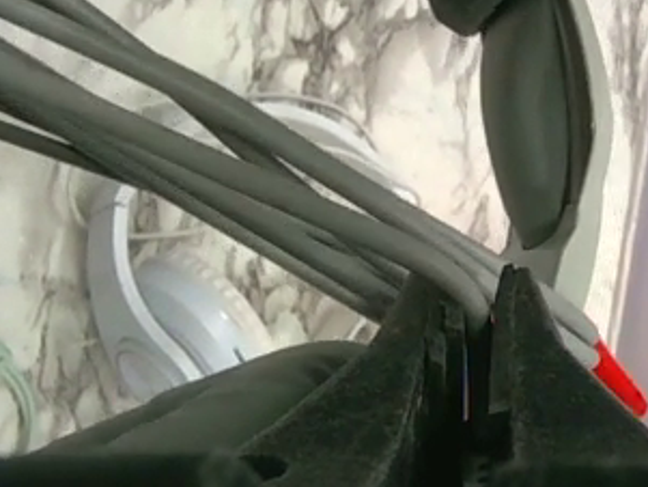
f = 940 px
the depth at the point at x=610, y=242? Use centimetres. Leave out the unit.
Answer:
72.3
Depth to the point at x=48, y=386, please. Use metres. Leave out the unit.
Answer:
0.466
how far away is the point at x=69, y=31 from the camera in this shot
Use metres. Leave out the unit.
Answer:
0.147
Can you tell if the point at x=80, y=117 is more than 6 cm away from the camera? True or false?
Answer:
True.
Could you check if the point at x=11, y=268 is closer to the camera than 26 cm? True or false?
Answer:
False.
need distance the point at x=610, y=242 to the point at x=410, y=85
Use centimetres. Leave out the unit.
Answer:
24.3
